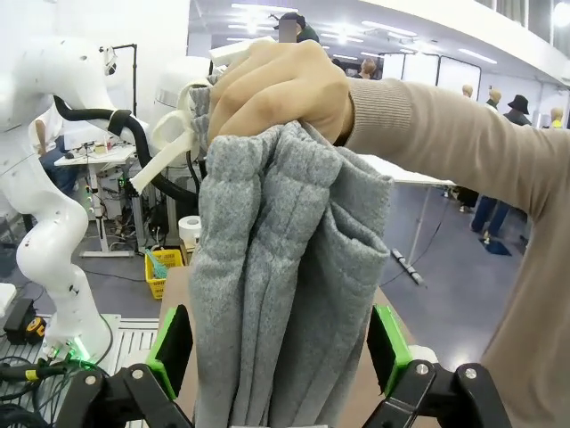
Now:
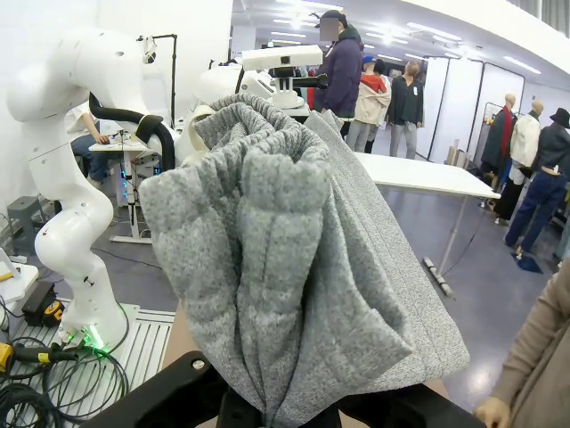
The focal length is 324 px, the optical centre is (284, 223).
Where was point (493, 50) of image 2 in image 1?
[449, 43]
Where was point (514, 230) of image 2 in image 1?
[479, 216]
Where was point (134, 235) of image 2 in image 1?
[104, 249]
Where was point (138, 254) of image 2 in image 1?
[109, 268]
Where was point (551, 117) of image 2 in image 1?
[509, 104]
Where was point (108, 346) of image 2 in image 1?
[94, 357]
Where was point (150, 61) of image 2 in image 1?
[111, 72]
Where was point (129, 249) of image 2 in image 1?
[100, 263]
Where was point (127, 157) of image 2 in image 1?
[93, 170]
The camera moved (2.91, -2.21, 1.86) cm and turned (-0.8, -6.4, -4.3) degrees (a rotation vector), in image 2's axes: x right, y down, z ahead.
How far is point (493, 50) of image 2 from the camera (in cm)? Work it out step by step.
Match in image 1: (449, 43)
Lens distortion: too large to triangulate
Depth by eye ~ 417.0 cm
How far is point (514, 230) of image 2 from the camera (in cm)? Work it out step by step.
Match in image 1: (479, 216)
Lens distortion: too large to triangulate
Depth by eye ~ 289.7 cm
